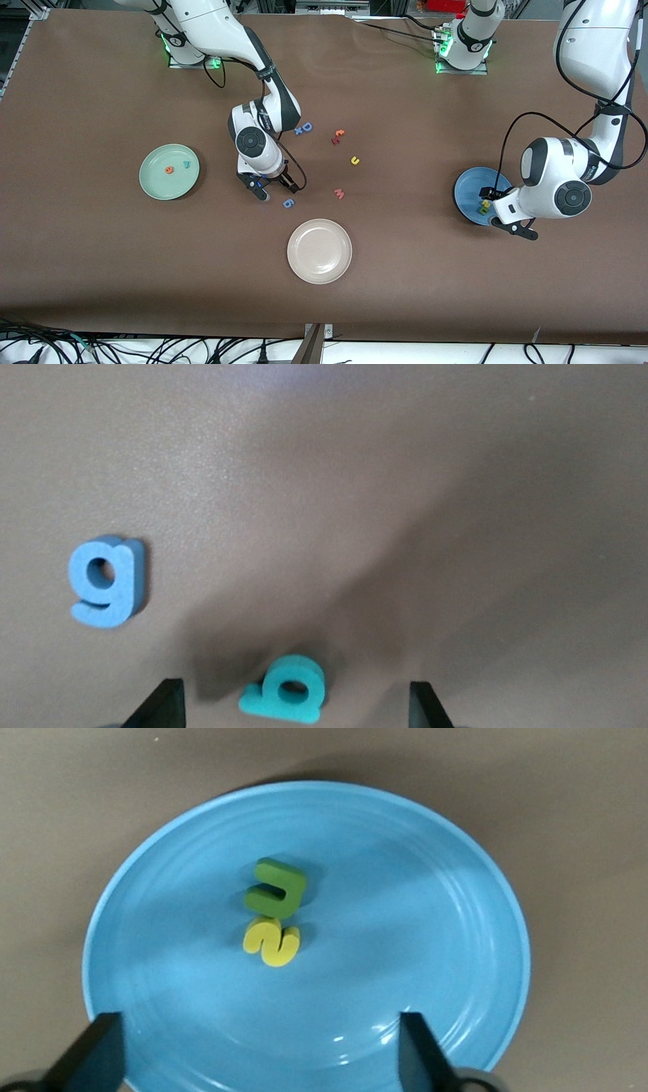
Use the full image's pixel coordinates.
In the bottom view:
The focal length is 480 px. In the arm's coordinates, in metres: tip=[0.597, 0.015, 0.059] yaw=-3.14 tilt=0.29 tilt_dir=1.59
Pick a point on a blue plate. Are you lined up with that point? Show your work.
Blue plate: pixel (449, 911)
Spot straight below the gripper: (268, 939)
Gap right in the picture ≈ 0.083 m
Gap up in the picture ≈ 0.009 m
Picture right, in the arm's axes = (cos(yaw), sin(yaw)) = (cos(-3.14), sin(-3.14)) = (-1.000, -0.002)
Picture up, in the arm's axes = (-sin(yaw), cos(yaw)) = (0.002, -1.000)
Move = gap right × picture right + gap up × picture up = 0.083 × (-1.000, -0.002) + 0.009 × (0.002, -1.000) = (-0.083, -0.009) m
Goal = tip + move = (0.597, 0.015) + (-0.083, -0.009) = (0.514, 0.006) m
Length of the move = √((-0.083)² + (-0.009)²) = 0.083 m
Lined up (within 0.02 m)? 0.083 ≥ 0.02, so no
